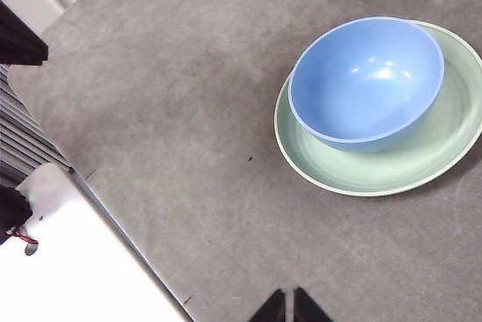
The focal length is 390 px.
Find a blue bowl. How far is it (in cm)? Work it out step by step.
Pixel: (365, 82)
Endpoints: (324, 142), (406, 20)
Apparent span = √((406 − 324)² + (142 − 20)²) = 147 px
Real span ≈ 13.7 cm
Depth = focal length × real span / apparent span = 390 × 13.7 / 147 = 36.3 cm
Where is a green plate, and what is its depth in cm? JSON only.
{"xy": [450, 129], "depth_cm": 36.2}
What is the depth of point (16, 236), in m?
0.472
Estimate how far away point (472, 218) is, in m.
0.329
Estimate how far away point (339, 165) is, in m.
0.383
